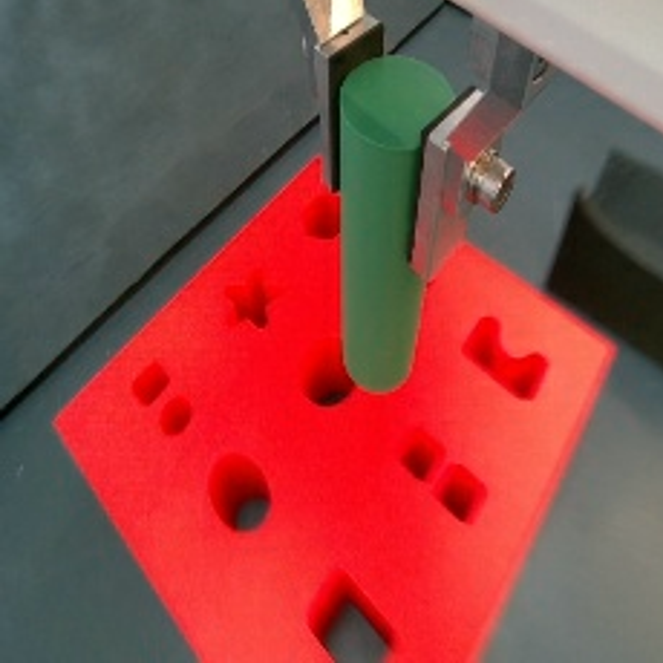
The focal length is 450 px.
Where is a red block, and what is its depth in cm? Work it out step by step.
Pixel: (419, 511)
Edges: (131, 341), (523, 555)
Size in the image = √((523 - 131)² + (555 - 341)²) = 447 px
Real size ≈ 23.6 cm
Distance = focal length × real size / size in the image = 450 × 23.6 / 447 = 23.8 cm
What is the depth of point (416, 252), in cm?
13.3
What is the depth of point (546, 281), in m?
0.341
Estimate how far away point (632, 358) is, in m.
0.310
